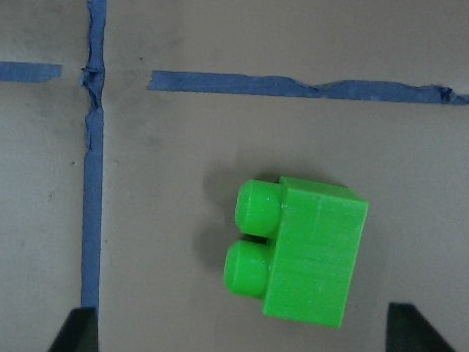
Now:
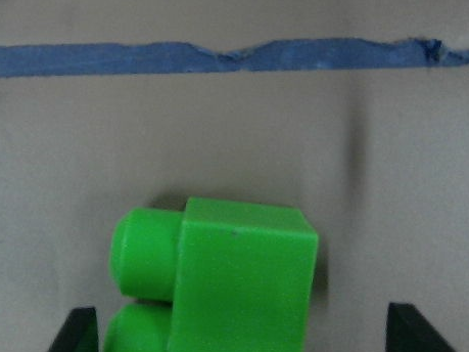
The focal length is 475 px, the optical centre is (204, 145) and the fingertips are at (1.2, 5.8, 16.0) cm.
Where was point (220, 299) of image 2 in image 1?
[305, 238]
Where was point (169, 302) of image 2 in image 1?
[269, 238]
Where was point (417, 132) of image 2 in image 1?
[431, 145]
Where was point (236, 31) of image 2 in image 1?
[321, 72]
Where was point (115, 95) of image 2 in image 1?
[240, 107]
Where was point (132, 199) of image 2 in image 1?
[244, 173]
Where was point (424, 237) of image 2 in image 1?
[430, 212]
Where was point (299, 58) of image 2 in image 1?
[360, 93]
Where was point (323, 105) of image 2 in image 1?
[372, 123]
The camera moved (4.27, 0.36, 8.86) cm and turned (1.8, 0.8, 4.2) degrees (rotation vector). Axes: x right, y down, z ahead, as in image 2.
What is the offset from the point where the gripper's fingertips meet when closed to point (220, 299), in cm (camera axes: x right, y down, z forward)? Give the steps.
Same point in image 1: (305, 238)
Lens distortion: small
Without the rotation = (305, 238) rotated by (-1.8, -0.8, -4.2) degrees = (306, 246)
Disparity in x = 306 - 220 = 86 px
Pixels from centre = 306 - 204 = 102 px
Depth = (focal length * move right - pixels from centre * move ahead) / disparity = (475 * 4.27 - 102 * 8.86) / 86 = (2028.25 - 903.72) / 86 = 1124.53 / 86 = 13.1 cm
Right of the camera = (x - centre x) * depth / focal length = (220 - 204) * 13.1 / 475 = 0.4 cm
Down from the camera = (y - centre y) * depth / focal length = (299 - 145) * 13.1 / 475 = 4.2 cm
From the fingertips = (right, down, depth) - fingertips = (0.4, 4.2, 13.1) - (1.2, 5.8, 16.0) = (-0.8, -1.6, -2.9) cm
Is that point where the fingertips would close? no
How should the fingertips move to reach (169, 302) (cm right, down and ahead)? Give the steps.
Same point in image 1: (269, 238)
Lens distortion: small
Without the rotation = (269, 238) rotated by (-1.8, -0.8, -4.2) degrees = (270, 249)
Disparity in x = 270 - 169 = 101 px
Pixels from centre = 270 - 204 = 66 px
Depth = (focal length * move right - pixels from centre * move ahead) / disparity = (475 * 4.27 - 66 * 8.86) / 101 = (2028.25 - 584.76) / 101 = 1443.49 / 101 = 14.3 cm
Right of the camera = (x - centre x) * depth / focal length = (169 - 204) * 14.3 / 475 = -1.1 cm
Down from the camera = (y - centre y) * depth / focal length = (302 - 145) * 14.3 / 475 = 4.7 cm
From the fingertips = (right, down, depth) - fingertips = (-1.1, 4.7, 14.3) - (1.2, 5.8, 16.0) = (-2.3, -1.1, -1.7) cm
Is that point where the fingertips would close? maybe
